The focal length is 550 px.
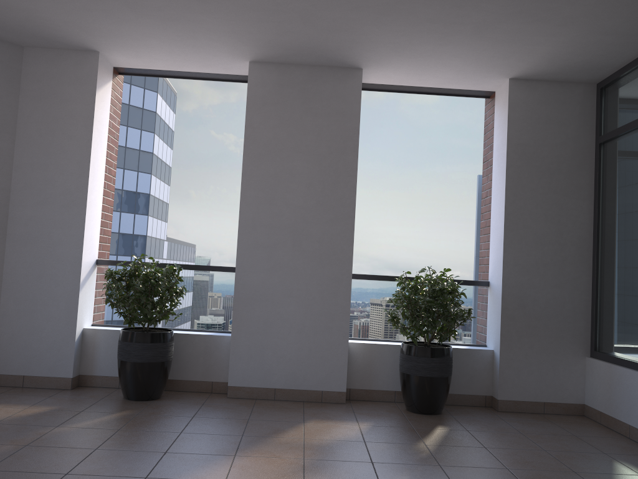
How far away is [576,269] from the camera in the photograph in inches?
189

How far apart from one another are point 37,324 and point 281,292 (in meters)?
2.06

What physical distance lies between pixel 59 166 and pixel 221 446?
285 cm

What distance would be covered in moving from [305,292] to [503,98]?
8.21ft

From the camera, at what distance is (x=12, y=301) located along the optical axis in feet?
15.3

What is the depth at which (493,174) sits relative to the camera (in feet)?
16.9

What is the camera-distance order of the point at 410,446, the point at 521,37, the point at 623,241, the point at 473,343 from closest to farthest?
the point at 410,446 < the point at 521,37 < the point at 623,241 < the point at 473,343

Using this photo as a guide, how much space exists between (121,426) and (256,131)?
257 cm

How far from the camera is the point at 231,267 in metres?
5.04

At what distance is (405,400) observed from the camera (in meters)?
4.54

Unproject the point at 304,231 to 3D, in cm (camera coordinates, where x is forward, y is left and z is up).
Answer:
(476, 13, 7)

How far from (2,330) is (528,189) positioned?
4.65 m

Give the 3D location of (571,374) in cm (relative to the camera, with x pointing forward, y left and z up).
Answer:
(474, -216, -116)

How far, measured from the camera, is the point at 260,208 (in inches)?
187

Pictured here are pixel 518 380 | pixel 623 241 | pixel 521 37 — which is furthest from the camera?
pixel 518 380

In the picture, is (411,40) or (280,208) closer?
(411,40)

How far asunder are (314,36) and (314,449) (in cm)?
298

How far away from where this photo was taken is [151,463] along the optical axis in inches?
119

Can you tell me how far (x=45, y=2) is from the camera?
3.95 metres

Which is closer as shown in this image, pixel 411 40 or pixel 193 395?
pixel 411 40

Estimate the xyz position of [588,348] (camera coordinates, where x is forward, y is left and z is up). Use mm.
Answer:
(4760, -2321, -942)

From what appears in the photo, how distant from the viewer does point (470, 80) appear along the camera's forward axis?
5000 mm

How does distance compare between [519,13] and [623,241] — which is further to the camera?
[623,241]
